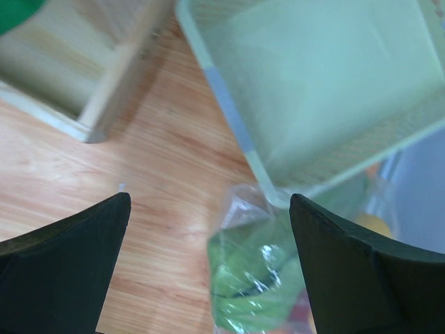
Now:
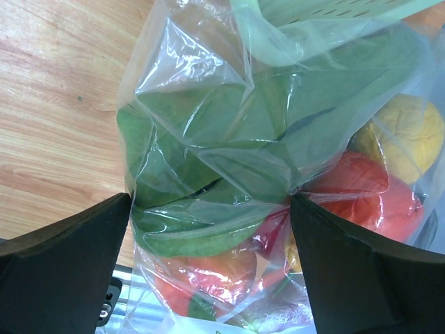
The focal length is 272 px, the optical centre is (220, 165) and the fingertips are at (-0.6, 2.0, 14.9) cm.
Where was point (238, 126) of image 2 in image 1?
[268, 238]
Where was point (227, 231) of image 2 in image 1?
[270, 308]
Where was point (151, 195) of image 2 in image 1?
[223, 289]
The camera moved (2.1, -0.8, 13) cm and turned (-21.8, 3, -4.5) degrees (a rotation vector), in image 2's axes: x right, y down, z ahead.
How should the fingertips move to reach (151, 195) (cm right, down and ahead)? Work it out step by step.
In image 1: (223, 289)
Lens distortion: small
With the camera's turn undone = (223, 289) rotated by (21.8, -3, 4.5) degrees = (204, 177)
Parallax in x = 204 - 151 = 53 px
Pixels from centre = 204 - 220 = -16 px
Depth = (focal length × move right - pixels from centre × move ahead) / parallax = (272 × 2.1 - (-16) × 13) / 53 = (571.2 - (-208)) / 53 = 779.2 / 53 = 14.7 cm
Right of the camera = (x - centre x) × depth / focal length = (151 - 220) × 14.7 / 272 = -3.7 cm
Down from the camera = (y - centre y) × depth / focal length = (195 - 165) × 14.7 / 272 = 1.6 cm
Offset = (right, down, depth) - fingertips = (-3.7, 1.6, 14.7) - (-0.6, 2.0, 14.9) = (-3.1, -0.4, -0.2) cm
Is that point where the fingertips would close? maybe
